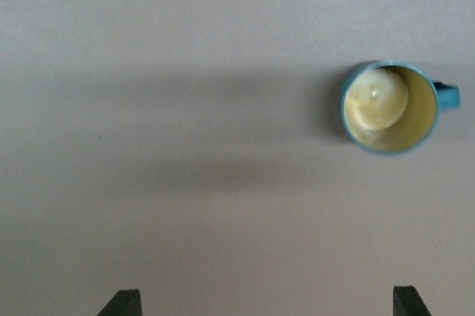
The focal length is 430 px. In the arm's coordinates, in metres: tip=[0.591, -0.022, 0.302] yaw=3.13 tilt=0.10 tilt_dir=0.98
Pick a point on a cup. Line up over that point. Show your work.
Cup: pixel (391, 103)
Spot straight below the gripper: (300, 134)
Offset right in the image ≈ 0.097 m
Offset up in the image ≈ 0.034 m
Image right, in the arm's axes = (cos(yaw), sin(yaw)) = (cos(3.13), sin(3.13)) = (-1.000, 0.012)
Image up, in the arm's axes = (-sin(yaw), cos(yaw)) = (-0.012, -1.000)
Move = offset right × image right + offset up × image up = 0.097 × (-1.000, 0.012) + 0.034 × (-0.012, -1.000) = (-0.097, -0.033) m
New position = tip + move = (0.591, -0.022) + (-0.097, -0.033) = (0.494, -0.055) m
Length of the move = √((-0.097)² + (-0.033)²) = 0.102 m
Lined up before the move (within 0.02 m)? 0.102 ≥ 0.02, so no
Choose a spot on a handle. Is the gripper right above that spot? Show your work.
Handle: pixel (447, 92)
Spot straight below the gripper: (300, 134)
Offset right in the image ≈ 0.141 m
Offset up in the image ≈ 0.051 m
Image right, in the arm's axes = (cos(yaw), sin(yaw)) = (cos(3.13), sin(3.13)) = (-1.000, 0.012)
Image up, in the arm's axes = (-sin(yaw), cos(yaw)) = (-0.012, -1.000)
Move = offset right × image right + offset up × image up = 0.141 × (-1.000, 0.012) + 0.051 × (-0.012, -1.000) = (-0.142, -0.049) m
New position = tip + move = (0.591, -0.022) + (-0.142, -0.049) = (0.449, -0.071) m
Length of the move = √((-0.142)² + (-0.049)²) = 0.150 m
Lined up (within 0.02 m)? 0.150 ≥ 0.02, so no
